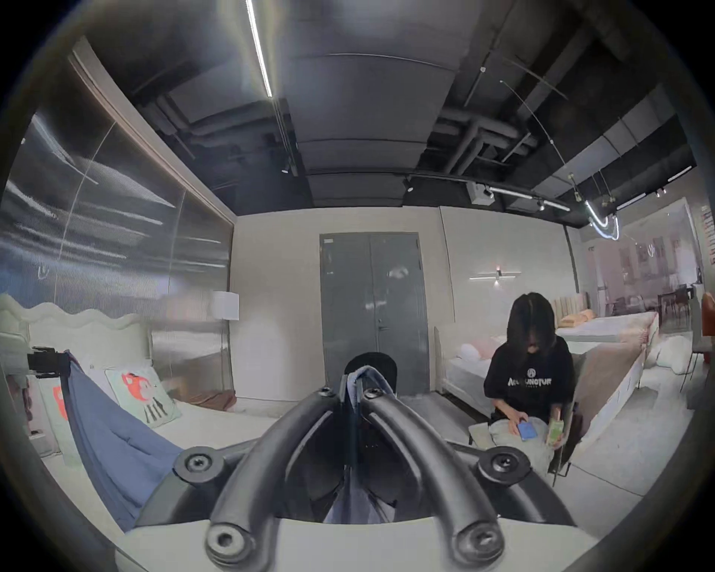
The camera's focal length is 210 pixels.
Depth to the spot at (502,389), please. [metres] Around 0.796 m.
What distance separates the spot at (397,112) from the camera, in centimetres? It's roughly 141.4 cm from the lens.
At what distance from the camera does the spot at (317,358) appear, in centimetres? I'd say 263.8 cm.
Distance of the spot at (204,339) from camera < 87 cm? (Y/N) N
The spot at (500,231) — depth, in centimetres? The camera is 309.1 cm from the spot at (500,231).
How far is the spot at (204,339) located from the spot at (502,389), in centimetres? 278.2 cm or so.
